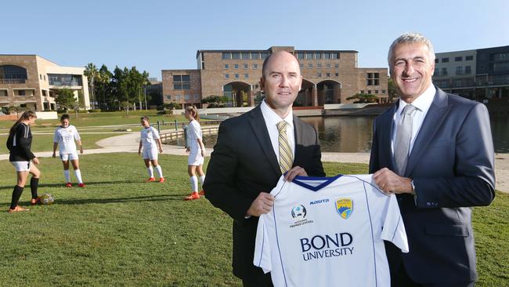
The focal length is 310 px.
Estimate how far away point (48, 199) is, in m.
7.586
